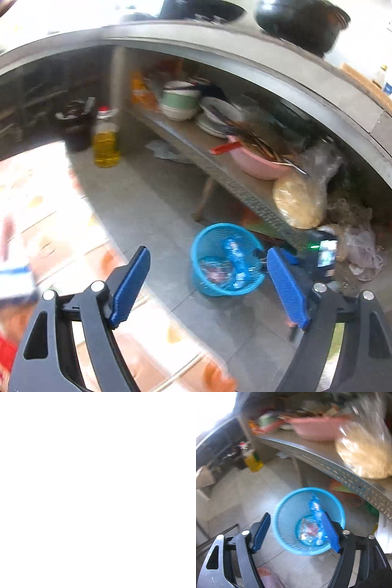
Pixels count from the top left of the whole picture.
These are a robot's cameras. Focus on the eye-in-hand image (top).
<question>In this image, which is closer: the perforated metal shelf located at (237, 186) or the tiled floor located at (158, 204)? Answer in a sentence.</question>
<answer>That's the perforated metal shelf.</answer>
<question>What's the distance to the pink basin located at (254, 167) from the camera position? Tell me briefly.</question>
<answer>About 54.4 cm.</answer>
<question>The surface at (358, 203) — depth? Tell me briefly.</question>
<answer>Depth: 47.4 cm.</answer>
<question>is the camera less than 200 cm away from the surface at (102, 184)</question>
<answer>Yes</answer>
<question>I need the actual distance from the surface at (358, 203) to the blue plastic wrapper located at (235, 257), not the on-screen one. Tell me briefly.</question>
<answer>Looks like 51.7 cm.</answer>
